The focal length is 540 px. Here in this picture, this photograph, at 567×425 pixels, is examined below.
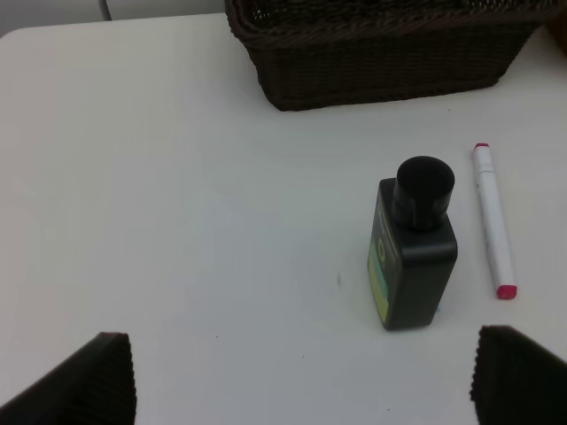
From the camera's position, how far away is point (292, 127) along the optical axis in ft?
1.774

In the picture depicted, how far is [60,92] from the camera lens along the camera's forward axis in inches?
23.22

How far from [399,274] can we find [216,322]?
157 mm

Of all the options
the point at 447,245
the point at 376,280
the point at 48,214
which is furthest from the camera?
the point at 48,214

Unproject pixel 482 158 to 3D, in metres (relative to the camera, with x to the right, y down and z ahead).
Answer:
(0.181, -0.048, 0.490)

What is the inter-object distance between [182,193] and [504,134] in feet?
1.022

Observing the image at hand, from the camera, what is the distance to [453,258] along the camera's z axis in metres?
0.327

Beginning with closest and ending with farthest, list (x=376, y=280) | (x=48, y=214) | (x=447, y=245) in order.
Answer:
1. (x=447, y=245)
2. (x=376, y=280)
3. (x=48, y=214)

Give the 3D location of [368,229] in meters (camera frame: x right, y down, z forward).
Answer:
(0.075, 0.015, 0.464)

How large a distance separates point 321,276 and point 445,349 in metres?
0.108

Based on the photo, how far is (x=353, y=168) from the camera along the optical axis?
1.657 ft

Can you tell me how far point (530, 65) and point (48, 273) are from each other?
51.7cm

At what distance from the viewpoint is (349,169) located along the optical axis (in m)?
0.505

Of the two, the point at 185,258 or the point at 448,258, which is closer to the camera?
the point at 448,258

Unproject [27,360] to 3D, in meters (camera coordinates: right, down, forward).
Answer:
(-0.192, 0.112, 0.410)

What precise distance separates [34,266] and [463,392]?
0.356 meters

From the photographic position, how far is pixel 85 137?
21.55 inches

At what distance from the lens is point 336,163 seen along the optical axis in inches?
20.07

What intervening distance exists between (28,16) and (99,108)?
221 millimetres

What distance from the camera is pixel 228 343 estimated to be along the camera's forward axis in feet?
1.344

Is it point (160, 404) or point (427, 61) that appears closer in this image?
point (160, 404)

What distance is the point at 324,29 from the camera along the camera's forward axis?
456mm

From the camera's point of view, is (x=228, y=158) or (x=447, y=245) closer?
(x=447, y=245)
